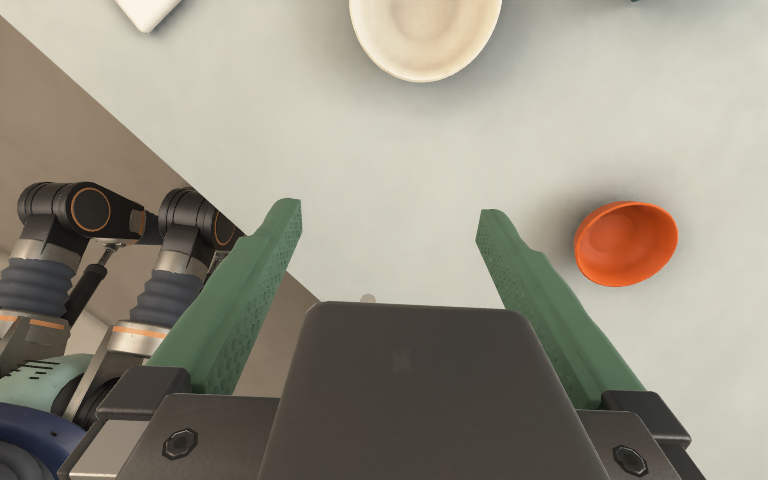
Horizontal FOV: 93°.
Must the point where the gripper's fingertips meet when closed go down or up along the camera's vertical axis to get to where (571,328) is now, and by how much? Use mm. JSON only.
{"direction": "down", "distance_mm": 32}

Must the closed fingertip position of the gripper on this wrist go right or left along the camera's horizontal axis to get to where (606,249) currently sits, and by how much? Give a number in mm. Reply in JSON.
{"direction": "right", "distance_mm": 203}

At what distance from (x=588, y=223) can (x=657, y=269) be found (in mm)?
77

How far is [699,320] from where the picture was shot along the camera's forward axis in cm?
37.1

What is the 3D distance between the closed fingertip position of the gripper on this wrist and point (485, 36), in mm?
162

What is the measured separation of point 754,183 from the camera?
12.14 inches

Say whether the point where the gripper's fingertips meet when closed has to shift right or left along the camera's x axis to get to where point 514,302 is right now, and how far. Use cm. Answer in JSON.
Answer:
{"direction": "right", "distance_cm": 4.0}

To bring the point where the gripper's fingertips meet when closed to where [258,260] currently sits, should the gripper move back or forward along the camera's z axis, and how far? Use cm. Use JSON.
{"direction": "back", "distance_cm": 5.1}

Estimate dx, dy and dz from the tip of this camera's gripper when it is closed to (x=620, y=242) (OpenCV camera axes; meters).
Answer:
(0.214, 0.011, 0.166)

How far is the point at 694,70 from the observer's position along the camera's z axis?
0.908 feet

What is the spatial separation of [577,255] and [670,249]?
75 millimetres

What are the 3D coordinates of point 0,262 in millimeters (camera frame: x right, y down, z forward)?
(-1362, 80, 1296)

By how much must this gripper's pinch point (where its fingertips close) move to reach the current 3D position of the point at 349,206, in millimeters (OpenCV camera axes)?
(-36, -23, 182)

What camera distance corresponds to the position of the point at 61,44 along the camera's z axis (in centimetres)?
30.9

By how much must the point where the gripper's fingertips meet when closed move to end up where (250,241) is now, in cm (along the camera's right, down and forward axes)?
(-4.9, 1.0, -4.2)

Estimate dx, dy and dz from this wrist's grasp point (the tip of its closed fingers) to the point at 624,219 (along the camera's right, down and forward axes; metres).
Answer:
(0.211, -0.009, 0.156)

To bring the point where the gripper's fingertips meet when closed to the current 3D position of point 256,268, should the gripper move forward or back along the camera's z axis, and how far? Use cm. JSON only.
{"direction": "back", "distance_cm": 5.5}

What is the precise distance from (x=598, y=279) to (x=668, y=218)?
7.2cm

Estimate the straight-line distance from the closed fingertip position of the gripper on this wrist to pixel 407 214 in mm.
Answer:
182

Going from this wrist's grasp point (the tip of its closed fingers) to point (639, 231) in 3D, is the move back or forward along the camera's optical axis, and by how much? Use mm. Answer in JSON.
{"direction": "forward", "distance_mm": 158}
